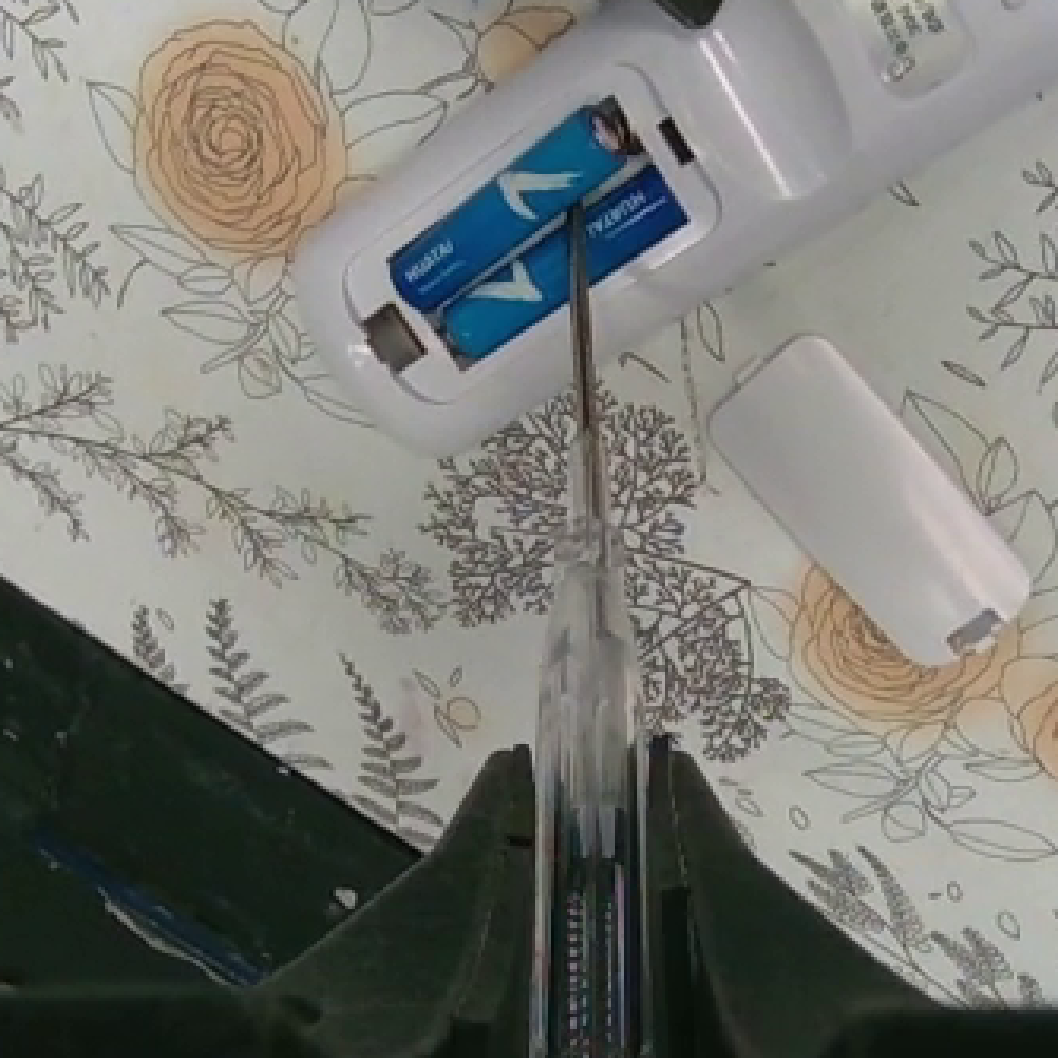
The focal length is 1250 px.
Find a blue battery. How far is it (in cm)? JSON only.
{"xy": [587, 147], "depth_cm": 18.3}
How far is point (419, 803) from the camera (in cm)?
27.2
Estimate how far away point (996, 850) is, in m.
0.24
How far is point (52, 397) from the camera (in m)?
0.25
